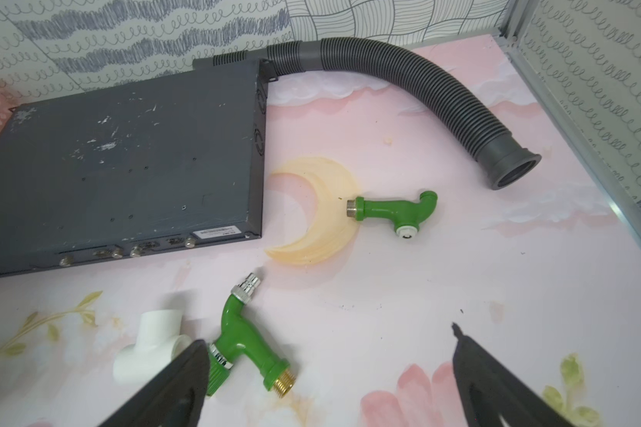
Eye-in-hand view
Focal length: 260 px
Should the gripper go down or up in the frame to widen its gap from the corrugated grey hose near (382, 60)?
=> down
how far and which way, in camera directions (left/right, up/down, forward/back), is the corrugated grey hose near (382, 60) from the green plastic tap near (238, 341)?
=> right: 0.170 m; up: 0.329 m; forward: 0.141 m
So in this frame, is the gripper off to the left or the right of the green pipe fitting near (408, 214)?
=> left
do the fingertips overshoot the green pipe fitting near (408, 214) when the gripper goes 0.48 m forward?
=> yep
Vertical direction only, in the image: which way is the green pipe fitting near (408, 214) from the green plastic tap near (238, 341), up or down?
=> up
